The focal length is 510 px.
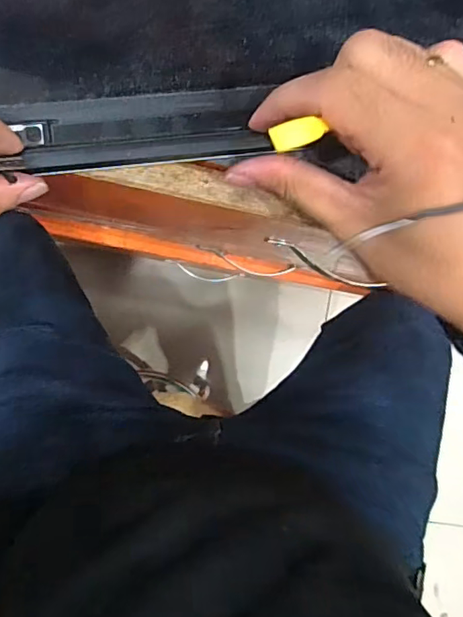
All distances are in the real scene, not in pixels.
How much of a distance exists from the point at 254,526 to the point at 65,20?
0.314 metres

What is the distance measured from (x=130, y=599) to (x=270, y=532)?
0.099 m

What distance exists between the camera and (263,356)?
1.113 m

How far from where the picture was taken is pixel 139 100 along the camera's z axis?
23.0 cm

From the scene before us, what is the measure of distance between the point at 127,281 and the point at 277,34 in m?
0.772

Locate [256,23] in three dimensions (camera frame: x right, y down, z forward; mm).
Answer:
(11, -143, 244)

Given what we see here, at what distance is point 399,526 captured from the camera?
0.546 meters

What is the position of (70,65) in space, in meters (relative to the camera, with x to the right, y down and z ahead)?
(-0.076, -0.115, 0.219)

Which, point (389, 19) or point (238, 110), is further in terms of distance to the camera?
point (389, 19)

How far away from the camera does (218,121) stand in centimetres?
23.8

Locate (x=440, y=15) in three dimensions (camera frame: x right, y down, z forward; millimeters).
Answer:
(106, -155, 275)

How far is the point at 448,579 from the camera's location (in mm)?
1234

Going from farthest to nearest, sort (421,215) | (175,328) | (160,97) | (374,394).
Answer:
(175,328) → (374,394) → (160,97) → (421,215)

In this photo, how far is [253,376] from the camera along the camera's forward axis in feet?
3.605

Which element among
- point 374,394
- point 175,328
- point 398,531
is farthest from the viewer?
point 175,328

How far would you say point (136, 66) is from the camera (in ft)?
0.747

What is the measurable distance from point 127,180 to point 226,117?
0.185ft

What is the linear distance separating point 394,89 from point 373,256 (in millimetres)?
70

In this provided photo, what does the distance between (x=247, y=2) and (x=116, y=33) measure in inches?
2.65

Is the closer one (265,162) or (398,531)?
(265,162)

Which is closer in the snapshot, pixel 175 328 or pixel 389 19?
pixel 389 19

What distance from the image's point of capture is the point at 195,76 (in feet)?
0.777

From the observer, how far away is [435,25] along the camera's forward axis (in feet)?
0.899
